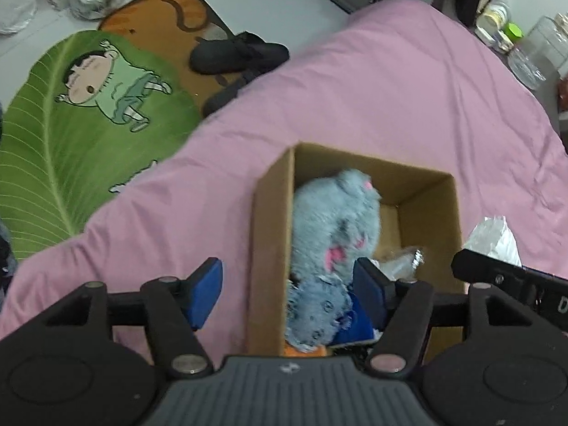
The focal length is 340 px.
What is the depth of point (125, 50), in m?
0.847
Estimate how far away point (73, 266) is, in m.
0.240
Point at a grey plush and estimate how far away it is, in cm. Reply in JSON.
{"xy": [334, 211], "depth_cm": 25.0}
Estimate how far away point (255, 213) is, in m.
0.290
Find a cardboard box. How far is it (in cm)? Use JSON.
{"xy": [420, 213], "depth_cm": 31.2}
